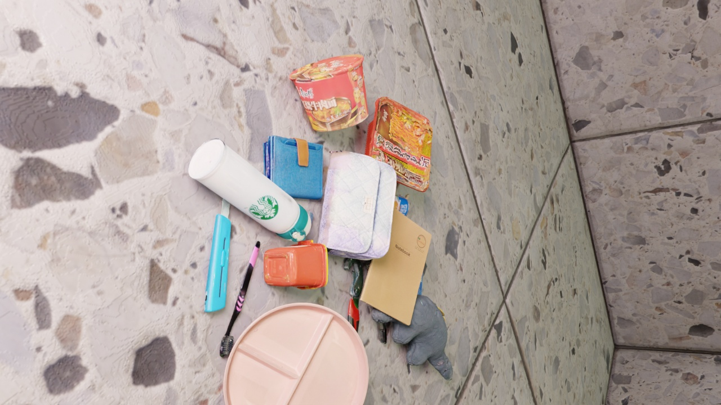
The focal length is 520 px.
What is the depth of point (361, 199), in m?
0.929
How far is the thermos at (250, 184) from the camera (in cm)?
79.4
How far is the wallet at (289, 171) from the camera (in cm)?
90.9
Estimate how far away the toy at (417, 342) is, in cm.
115.6
